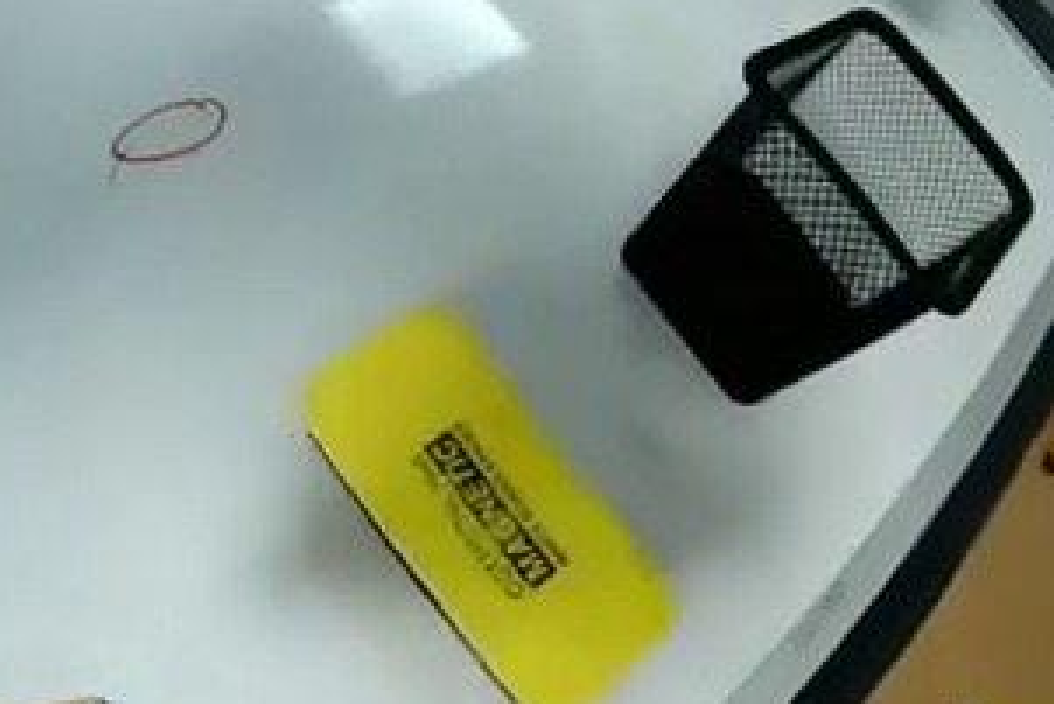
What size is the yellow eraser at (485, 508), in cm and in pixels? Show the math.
Real size ~ 11.0 cm
Edges: (358, 343), (617, 678)
Apparent size = sqrt((617 - 358)**2 + (678 - 343)**2) = 423 px
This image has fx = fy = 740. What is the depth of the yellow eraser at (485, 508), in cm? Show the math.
Distance = focal length * real size / apparent size = 740 * 11.0 / 423 = 19.2 cm
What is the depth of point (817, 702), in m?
0.225
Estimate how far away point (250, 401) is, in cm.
20.2
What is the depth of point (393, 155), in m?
0.238
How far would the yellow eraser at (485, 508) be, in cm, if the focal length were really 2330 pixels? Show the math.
Distance = focal length * real size / apparent size = 2330 * 11.0 / 423 = 60.6 cm
